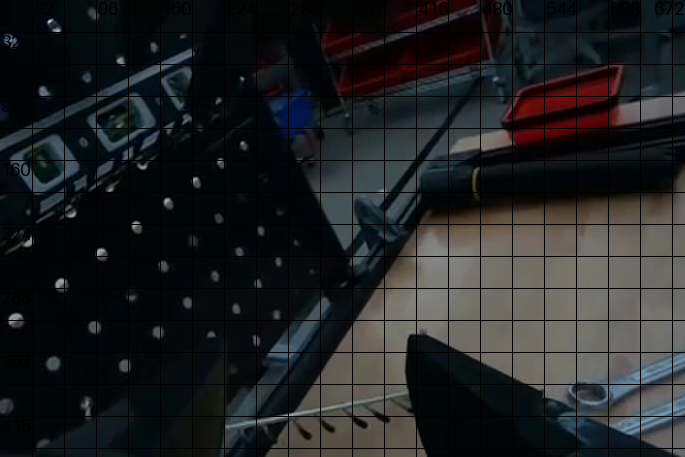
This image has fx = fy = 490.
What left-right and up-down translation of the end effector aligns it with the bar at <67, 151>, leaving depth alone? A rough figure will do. 13 cm to the left, 3 cm up.
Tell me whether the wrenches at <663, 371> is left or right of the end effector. Right.
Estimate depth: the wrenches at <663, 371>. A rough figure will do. 28 cm.
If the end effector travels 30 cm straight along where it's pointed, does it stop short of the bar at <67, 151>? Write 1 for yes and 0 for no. 0
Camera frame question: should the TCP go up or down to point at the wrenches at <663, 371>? Down.
